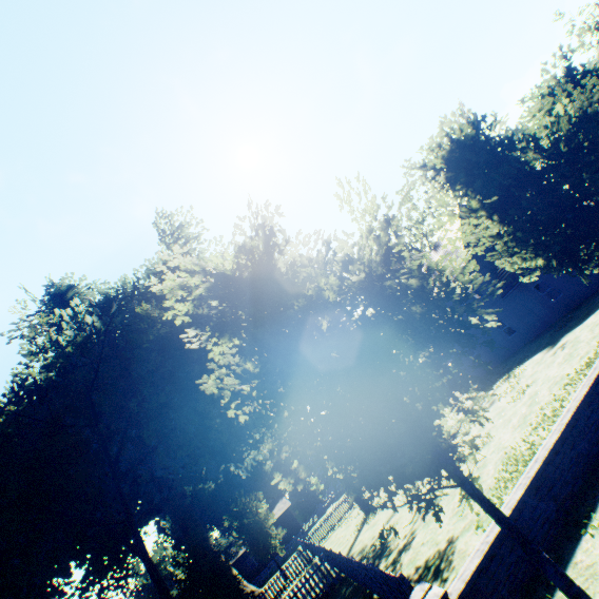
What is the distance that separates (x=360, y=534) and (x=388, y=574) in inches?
589

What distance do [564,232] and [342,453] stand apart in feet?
24.2

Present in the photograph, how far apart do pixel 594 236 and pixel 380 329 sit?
7.02 meters

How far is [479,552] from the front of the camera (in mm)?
5659

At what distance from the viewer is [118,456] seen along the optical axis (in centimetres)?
1862

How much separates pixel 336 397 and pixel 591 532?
4.70m

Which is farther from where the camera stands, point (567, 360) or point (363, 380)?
point (567, 360)

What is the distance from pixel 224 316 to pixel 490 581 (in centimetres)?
622

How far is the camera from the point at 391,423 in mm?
4642

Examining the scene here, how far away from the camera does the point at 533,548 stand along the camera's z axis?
13.5ft

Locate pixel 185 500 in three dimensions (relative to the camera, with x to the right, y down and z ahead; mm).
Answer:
(-10832, 19163, 32538)

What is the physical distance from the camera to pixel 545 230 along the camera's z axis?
24.9 ft

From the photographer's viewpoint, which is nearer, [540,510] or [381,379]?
[381,379]

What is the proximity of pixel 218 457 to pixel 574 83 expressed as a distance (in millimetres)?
30463

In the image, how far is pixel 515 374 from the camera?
62.4 ft

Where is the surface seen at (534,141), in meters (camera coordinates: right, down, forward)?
(6.33, -4.24, 8.85)

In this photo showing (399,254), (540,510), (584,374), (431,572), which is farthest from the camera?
(584,374)

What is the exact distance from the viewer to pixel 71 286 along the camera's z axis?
32.9 meters

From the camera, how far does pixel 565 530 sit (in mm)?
5708

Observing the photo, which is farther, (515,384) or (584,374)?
(515,384)

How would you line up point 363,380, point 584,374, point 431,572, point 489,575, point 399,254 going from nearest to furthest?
point 363,380 → point 399,254 → point 489,575 → point 431,572 → point 584,374

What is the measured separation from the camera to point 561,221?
8.02m

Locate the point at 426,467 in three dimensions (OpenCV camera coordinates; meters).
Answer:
(1.65, 2.18, 4.29)
